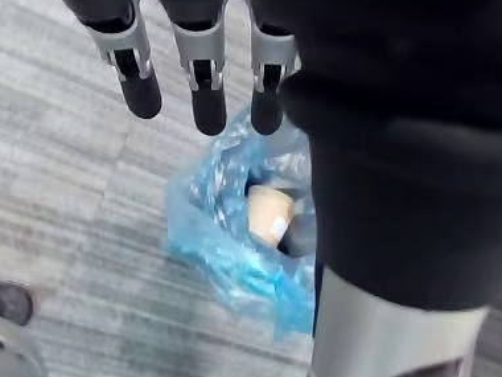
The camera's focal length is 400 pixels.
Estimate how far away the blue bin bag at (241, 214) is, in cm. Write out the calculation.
Physical size: about 18.8 cm
Edges: (241, 114), (241, 314)
Apparent size = 314 - 114 = 200 px
Depth = focal length * physical size / apparent size = 400 * 18.8 / 200 = 37.6 cm
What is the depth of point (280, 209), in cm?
59.2
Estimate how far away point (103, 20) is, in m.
0.11
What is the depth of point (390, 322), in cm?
7.8
